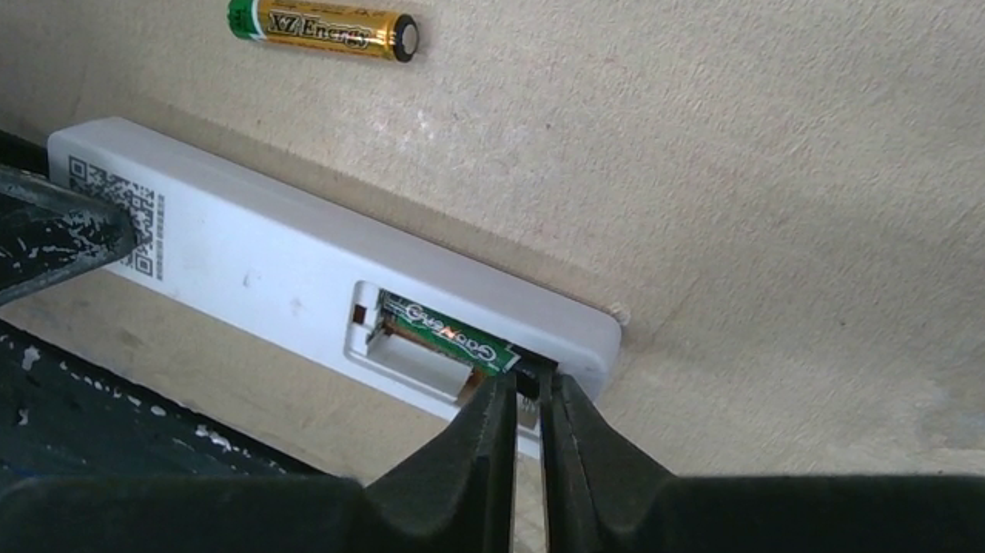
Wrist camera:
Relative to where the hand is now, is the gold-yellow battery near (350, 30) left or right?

left

